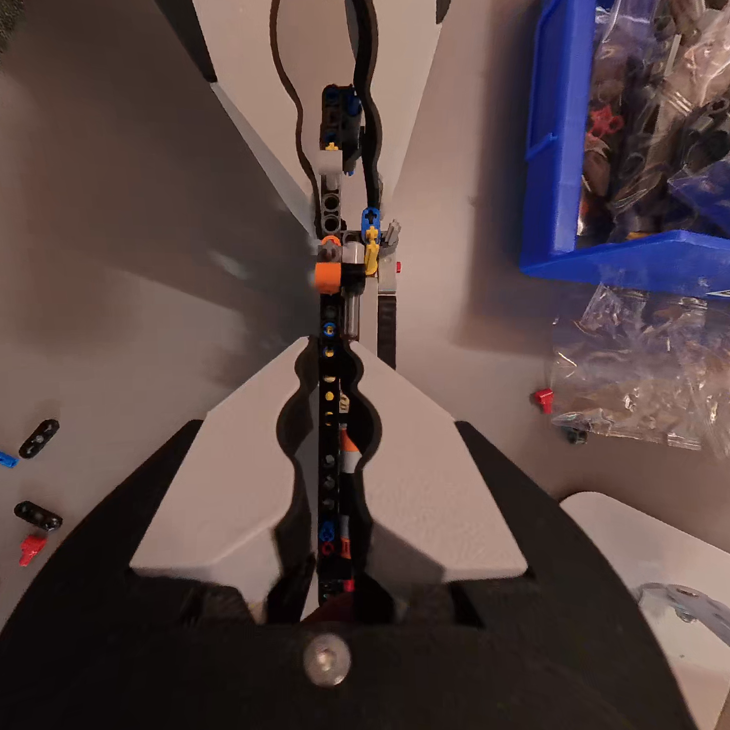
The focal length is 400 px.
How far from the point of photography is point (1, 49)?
0.852m

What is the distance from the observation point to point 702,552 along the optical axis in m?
0.283

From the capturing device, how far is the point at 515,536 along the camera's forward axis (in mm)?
70

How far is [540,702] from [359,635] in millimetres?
21

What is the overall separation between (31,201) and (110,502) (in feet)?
0.712

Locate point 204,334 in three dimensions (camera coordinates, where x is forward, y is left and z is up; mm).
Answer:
(220, 92, 17)

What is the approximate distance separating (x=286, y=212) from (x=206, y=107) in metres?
0.072

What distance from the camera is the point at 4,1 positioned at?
85.8 cm

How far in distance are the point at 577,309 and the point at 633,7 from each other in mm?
153

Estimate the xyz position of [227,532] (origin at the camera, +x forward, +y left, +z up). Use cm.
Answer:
(6.6, 2.4, -2.9)

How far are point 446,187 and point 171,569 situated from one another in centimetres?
25.2

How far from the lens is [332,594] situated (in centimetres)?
13.8

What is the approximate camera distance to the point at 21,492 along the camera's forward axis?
19.5 centimetres

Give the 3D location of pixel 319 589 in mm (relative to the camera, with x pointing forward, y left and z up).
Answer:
(143, 18, -82)

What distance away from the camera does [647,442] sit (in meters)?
0.281

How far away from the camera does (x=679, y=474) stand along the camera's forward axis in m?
0.286

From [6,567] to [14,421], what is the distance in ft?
0.254

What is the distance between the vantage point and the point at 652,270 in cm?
21.9
